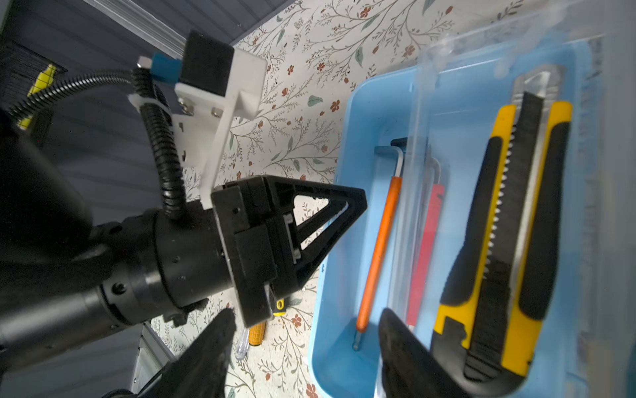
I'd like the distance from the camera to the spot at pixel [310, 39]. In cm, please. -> 39.0
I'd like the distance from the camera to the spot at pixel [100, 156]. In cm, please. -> 54.6
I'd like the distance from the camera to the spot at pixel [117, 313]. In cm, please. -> 11.0
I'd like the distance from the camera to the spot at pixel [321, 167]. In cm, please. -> 32.4
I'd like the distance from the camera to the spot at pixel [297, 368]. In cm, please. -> 28.8
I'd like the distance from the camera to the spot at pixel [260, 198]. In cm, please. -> 11.5
